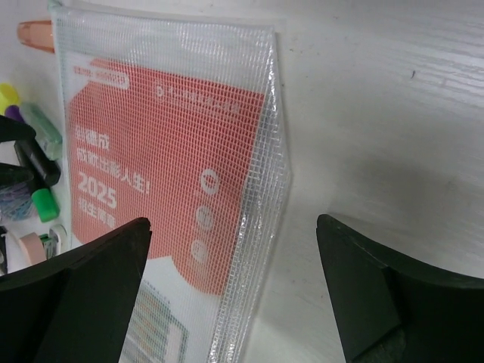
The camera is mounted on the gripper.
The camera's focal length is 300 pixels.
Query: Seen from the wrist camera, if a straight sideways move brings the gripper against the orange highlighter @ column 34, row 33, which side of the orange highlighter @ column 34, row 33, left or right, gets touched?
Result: right
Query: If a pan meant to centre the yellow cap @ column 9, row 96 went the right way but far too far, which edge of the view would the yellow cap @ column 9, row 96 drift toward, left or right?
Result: right
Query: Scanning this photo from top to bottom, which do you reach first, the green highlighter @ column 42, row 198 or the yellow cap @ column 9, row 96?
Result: the yellow cap
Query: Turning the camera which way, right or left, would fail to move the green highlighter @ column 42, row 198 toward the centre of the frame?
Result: right
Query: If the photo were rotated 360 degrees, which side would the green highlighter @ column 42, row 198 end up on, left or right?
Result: left
